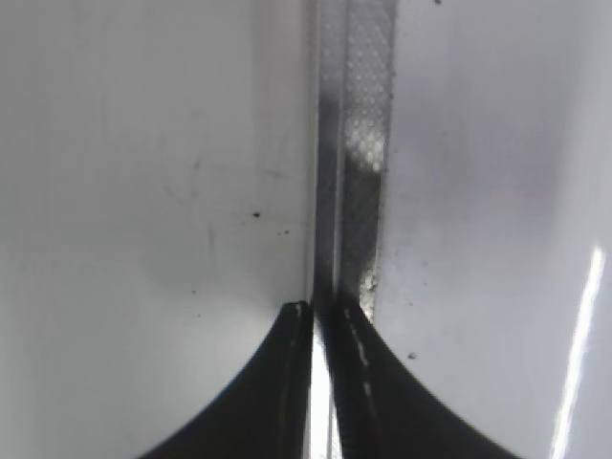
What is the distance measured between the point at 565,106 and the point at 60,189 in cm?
10.9

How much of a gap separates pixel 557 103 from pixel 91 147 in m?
0.10

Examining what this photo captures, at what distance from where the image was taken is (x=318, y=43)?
9.3 cm

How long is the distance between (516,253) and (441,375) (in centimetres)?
3.7

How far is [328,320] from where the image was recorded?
0.377ft

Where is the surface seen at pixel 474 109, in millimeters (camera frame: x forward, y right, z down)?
(100, 36, -22)

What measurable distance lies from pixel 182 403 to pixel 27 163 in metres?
0.07

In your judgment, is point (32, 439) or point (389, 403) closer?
point (389, 403)

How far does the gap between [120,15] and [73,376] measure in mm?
85

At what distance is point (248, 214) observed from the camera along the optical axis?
104 millimetres

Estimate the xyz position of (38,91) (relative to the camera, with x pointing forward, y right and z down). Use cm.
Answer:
(9.4, -5.3, -2.4)

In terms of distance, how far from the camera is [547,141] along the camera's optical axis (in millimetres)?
106

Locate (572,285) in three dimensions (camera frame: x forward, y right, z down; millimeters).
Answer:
(117, 65, 18)

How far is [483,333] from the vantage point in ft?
0.39

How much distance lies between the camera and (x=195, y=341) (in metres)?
0.12

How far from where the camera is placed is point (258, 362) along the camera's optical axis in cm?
8.7

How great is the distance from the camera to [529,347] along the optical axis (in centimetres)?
12.5

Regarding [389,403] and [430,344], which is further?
[430,344]

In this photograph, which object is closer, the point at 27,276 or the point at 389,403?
the point at 389,403

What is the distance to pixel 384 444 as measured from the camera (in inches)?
2.48

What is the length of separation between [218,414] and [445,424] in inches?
1.31
